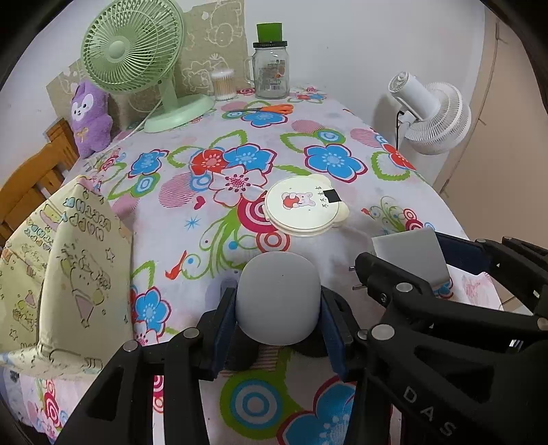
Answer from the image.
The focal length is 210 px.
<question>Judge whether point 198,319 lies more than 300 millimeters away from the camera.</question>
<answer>nope</answer>
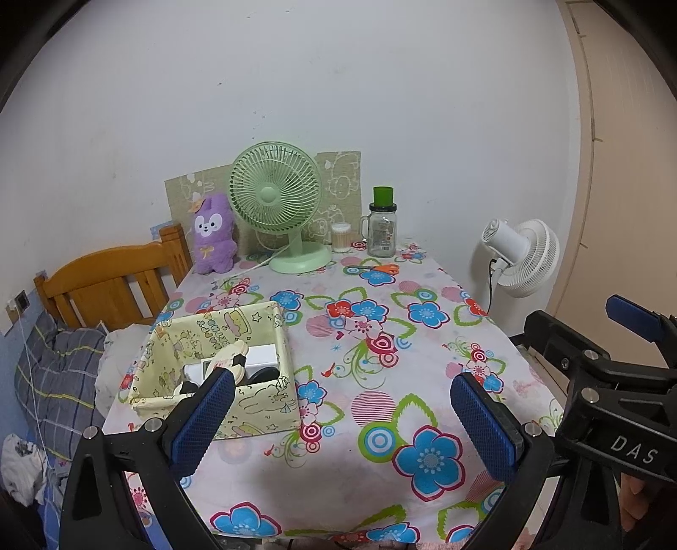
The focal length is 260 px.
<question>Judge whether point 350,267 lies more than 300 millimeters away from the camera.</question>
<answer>yep</answer>
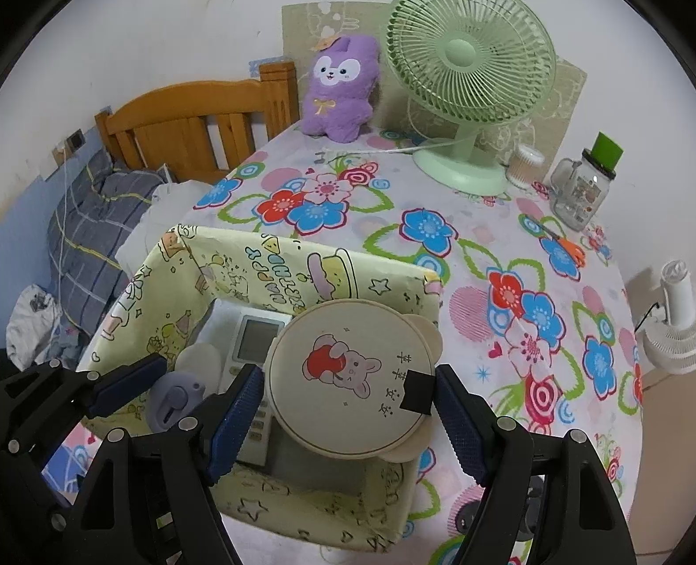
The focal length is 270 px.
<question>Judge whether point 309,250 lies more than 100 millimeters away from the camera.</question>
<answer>yep</answer>
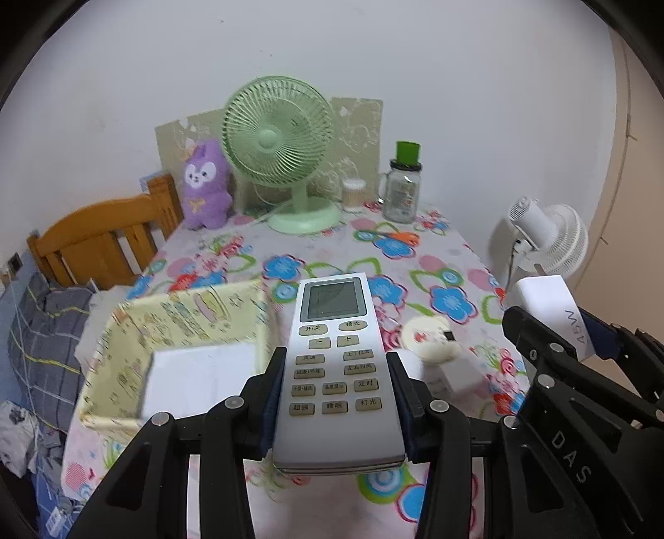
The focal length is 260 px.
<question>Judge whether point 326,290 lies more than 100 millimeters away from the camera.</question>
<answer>yep</answer>
